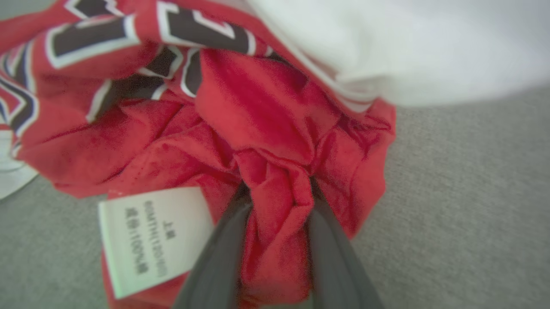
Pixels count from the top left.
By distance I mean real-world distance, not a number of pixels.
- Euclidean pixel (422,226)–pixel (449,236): 0.011 metres
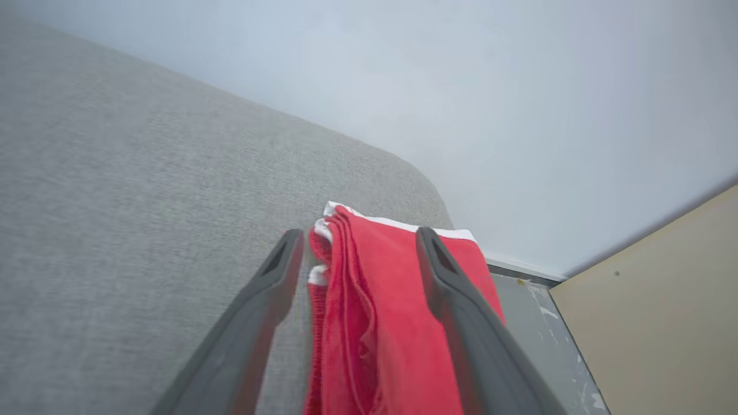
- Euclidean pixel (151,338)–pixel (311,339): 0.079 metres
